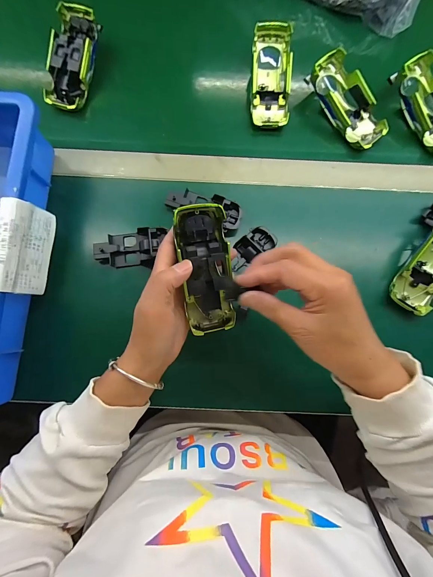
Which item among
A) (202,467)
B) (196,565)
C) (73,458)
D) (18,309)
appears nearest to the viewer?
(196,565)

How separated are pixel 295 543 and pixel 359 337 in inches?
5.94

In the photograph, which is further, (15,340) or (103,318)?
(103,318)

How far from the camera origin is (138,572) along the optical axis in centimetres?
16.5

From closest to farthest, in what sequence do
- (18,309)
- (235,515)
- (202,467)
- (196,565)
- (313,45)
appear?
(196,565) < (235,515) < (202,467) < (18,309) < (313,45)

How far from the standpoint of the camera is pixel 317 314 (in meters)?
0.217

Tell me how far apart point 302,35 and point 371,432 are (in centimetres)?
64.9

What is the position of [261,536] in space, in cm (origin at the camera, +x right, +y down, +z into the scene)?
(3.2, 17.6, 18.9)

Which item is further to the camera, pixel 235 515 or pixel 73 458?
pixel 73 458

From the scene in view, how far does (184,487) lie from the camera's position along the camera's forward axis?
9.22 inches

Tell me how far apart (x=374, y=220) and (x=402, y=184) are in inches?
2.59

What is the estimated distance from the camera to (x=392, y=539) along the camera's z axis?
21.2 centimetres

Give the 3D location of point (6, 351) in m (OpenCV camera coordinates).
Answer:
(-0.232, 0.070, 0.296)

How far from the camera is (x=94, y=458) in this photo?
10.39 inches

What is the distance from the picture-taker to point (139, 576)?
0.537 ft

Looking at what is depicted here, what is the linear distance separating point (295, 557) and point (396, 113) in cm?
55.1

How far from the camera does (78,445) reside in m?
0.246

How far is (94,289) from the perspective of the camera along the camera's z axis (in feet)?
1.296

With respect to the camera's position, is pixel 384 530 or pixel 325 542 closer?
pixel 325 542

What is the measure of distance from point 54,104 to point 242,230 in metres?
0.326

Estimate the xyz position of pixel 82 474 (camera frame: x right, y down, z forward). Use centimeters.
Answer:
(-12.8, 17.9, 25.7)

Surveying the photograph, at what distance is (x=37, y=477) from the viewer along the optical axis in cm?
24.2

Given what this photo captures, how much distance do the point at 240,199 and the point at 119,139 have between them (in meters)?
0.227
